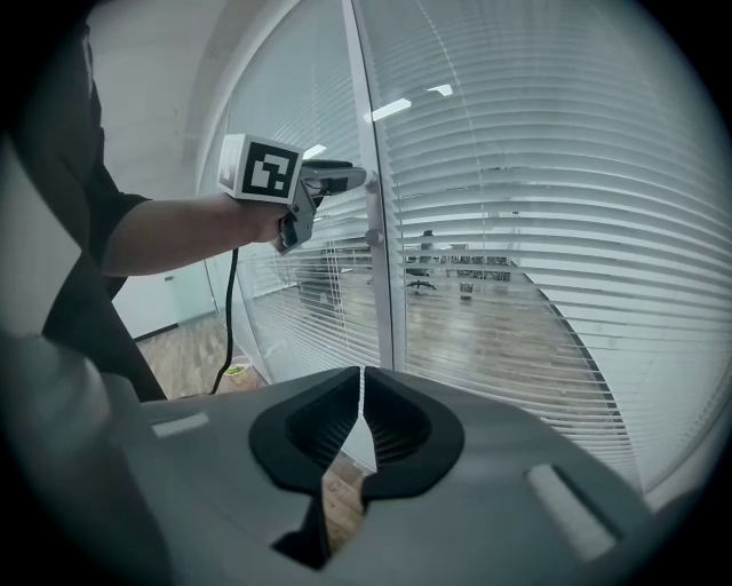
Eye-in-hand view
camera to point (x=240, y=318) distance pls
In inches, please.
approximately 34.9 in
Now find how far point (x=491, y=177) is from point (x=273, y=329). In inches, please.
approximately 27.0 in
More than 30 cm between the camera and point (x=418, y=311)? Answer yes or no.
no
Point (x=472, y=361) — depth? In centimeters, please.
approximately 19.5 cm
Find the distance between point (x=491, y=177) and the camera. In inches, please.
approximately 5.4 in
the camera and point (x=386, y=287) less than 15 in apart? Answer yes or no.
yes
